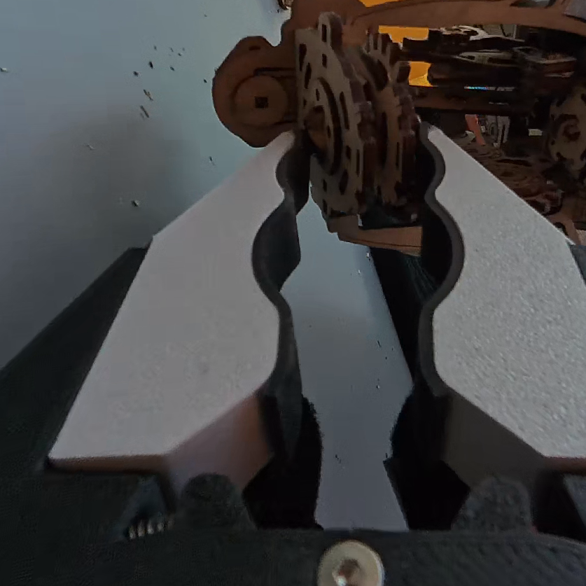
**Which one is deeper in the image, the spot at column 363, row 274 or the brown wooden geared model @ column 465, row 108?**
The spot at column 363, row 274

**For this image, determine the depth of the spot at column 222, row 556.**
Around 2.3 in

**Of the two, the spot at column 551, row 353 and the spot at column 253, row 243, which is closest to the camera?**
The spot at column 551, row 353

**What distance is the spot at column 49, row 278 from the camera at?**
Around 4.8 in

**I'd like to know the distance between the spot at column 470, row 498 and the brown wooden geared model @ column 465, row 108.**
Around 4.5 in

